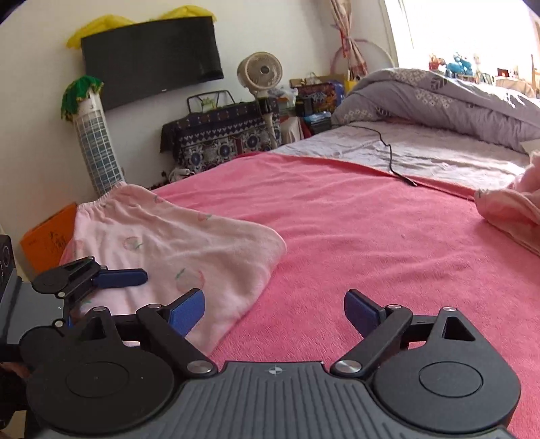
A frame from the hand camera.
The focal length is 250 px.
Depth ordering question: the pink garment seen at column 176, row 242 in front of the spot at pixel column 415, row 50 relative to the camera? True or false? true
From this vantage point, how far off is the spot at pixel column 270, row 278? 232 millimetres
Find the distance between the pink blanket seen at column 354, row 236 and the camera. 271 millimetres
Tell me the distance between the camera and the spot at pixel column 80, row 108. 826 millimetres
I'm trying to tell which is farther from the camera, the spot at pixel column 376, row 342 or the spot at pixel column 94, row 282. the spot at pixel column 94, row 282
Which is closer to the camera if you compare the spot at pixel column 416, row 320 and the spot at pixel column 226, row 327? the spot at pixel column 416, row 320
